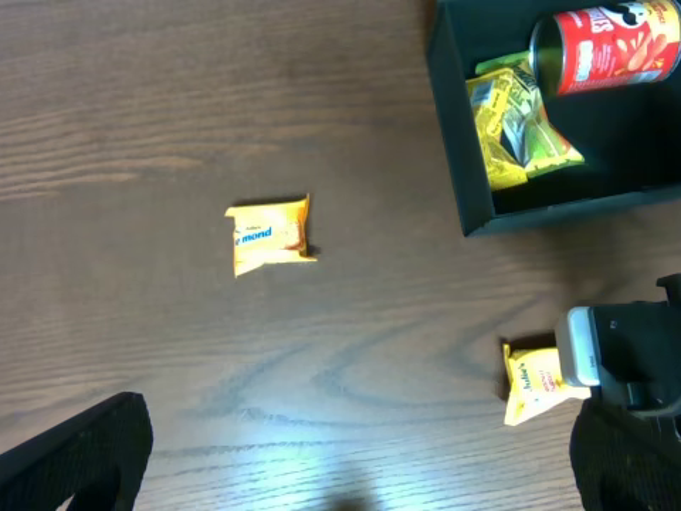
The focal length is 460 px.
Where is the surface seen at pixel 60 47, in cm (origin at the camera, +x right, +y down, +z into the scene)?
(-27.1, -20.1, 45.3)

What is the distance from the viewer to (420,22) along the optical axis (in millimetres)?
440

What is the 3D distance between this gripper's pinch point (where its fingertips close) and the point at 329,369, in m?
0.317

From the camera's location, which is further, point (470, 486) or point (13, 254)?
point (13, 254)

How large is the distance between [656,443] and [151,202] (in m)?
0.431

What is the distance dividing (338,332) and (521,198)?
205 millimetres

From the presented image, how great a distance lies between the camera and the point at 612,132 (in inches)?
16.37

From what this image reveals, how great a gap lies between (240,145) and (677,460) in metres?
0.416

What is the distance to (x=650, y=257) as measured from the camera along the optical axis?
40.3 cm

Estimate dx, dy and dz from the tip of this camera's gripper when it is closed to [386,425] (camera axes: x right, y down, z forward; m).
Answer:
(0.037, 0.113, 0.302)

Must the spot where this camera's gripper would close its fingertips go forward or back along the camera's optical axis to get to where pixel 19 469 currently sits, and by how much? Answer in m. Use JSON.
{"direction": "back", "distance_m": 0.031}

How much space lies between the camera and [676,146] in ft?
1.288

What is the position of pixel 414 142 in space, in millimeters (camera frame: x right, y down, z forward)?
(69, -105, 425)

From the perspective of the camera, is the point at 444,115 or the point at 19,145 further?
the point at 19,145

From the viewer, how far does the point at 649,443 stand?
0.231 ft

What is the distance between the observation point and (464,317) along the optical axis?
0.405m

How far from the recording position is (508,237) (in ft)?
1.349

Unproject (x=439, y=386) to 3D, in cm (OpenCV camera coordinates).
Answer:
(8.6, 11.4, 39.9)

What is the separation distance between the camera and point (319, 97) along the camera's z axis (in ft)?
1.427

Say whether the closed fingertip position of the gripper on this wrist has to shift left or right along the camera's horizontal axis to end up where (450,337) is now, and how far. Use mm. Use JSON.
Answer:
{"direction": "right", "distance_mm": 94}

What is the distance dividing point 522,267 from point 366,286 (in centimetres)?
14.1

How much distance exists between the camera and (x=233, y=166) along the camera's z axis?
430 mm

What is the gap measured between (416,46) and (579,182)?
19.9 centimetres

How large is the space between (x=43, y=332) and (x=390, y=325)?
311 mm
